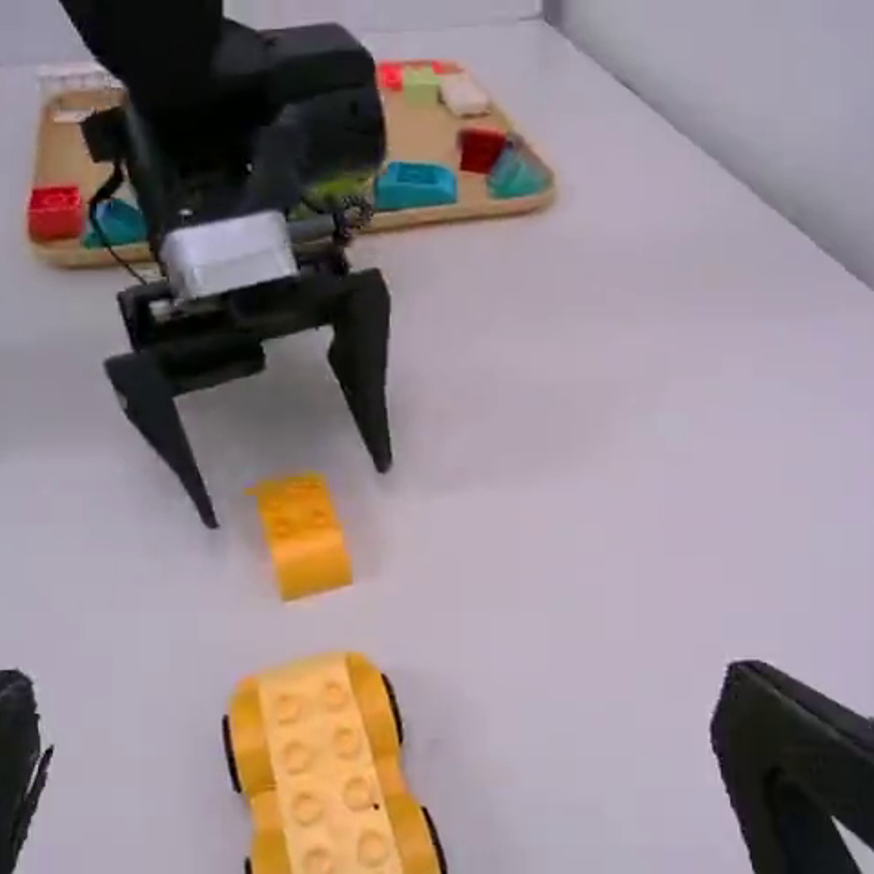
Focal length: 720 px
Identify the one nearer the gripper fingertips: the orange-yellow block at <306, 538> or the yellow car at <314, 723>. the yellow car
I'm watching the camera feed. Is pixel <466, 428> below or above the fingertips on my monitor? above
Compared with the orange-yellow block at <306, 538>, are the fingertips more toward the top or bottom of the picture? bottom
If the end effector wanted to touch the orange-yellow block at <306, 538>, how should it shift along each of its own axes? 31 mm left, 96 mm down, 187 mm forward
